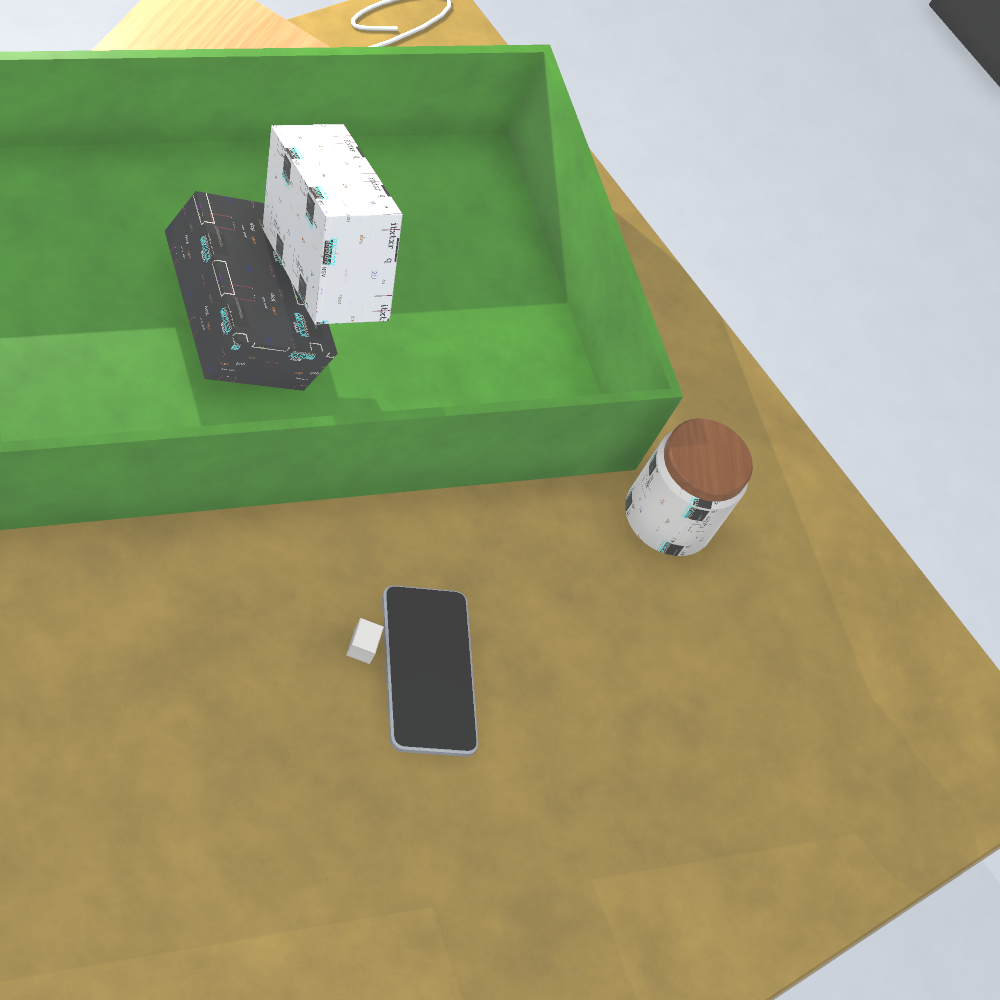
Query: Distance between the box at pixel (243, 297) and the block at pixel (365, 641) please
Result: Approximately 0.31 meters.
Query: camera to the phone at pixel (429, 671) distance pls
Result: The camera is 1.95 meters from the phone at pixel (429, 671).
Query: Give me the direct distance from the phone at pixel (429, 671) to the point at (356, 271).
Result: I'd say 0.33 meters.
Query: Find the depth of the block at pixel (365, 641).
Result: Roughly 1.93 meters from the viewpoint.
Query: What's the distance to the jar at pixel (689, 487) from the camera position?
Result: About 2.01 meters from the camera.
Query: Find the distance between the point at (401, 811) and the jar at pixel (689, 487).
Result: approx 0.38 meters
Query: Estimate depth: the point at (740, 491).
Result: 2.03 meters.
